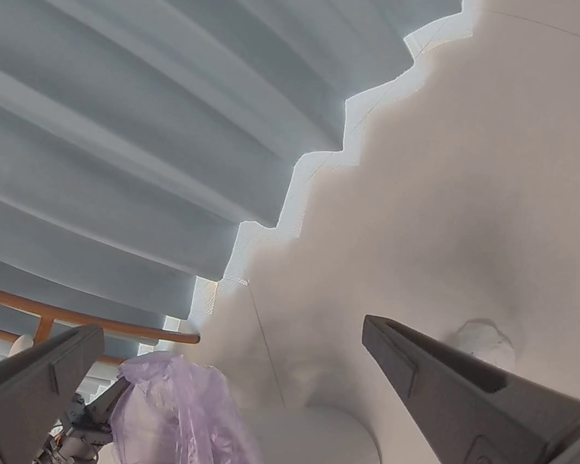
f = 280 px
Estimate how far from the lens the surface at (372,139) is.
It's about 20.7 in away.
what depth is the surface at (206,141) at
19.0 in or so.
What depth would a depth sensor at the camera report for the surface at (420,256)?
I'd say 16.0 in.
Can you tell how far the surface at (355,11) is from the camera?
About 14.5 in from the camera.
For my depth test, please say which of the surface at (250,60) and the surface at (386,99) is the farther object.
The surface at (386,99) sits farther back.
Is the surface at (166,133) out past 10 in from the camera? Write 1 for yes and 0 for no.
1
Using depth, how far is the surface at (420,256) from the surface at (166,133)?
The distance is about 17.6 in.
